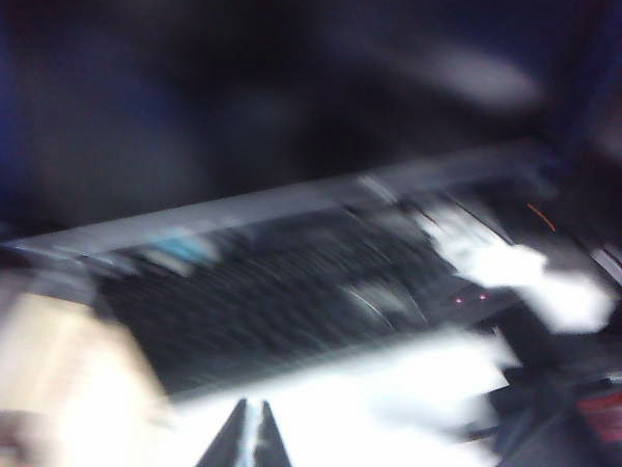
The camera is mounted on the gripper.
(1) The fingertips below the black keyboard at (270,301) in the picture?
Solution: Yes.
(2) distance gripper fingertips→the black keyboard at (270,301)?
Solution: Approx. 14.1 inches.
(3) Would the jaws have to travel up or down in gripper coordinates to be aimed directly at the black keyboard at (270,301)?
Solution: Down.
